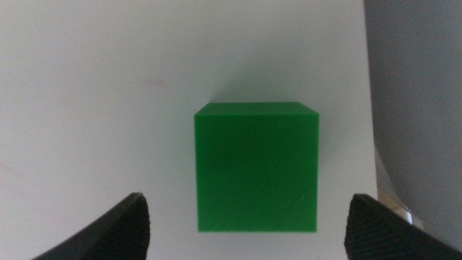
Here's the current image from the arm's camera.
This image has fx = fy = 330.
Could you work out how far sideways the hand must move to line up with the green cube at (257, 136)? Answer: right by 0.4 cm
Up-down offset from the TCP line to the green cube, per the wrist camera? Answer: up by 2.3 cm
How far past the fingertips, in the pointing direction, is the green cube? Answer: 2.0 cm
